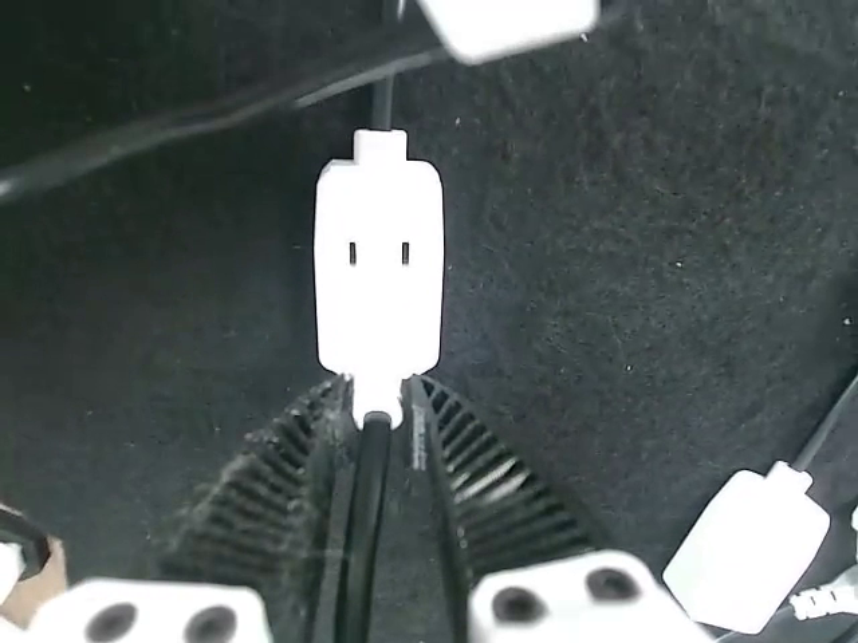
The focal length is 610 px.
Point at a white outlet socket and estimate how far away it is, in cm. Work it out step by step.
Position in the image: (380, 261)
Opposite edges: (379, 130), (379, 410)
Span in the image = 410 - 130 = 280 px
Physical span: about 6.2 cm
Distance from the camera = focal length * physical span / span in the image = 610 * 6.2 / 280 = 13.5 cm
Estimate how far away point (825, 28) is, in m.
0.142
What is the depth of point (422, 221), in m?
0.134
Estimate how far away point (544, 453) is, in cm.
18.7
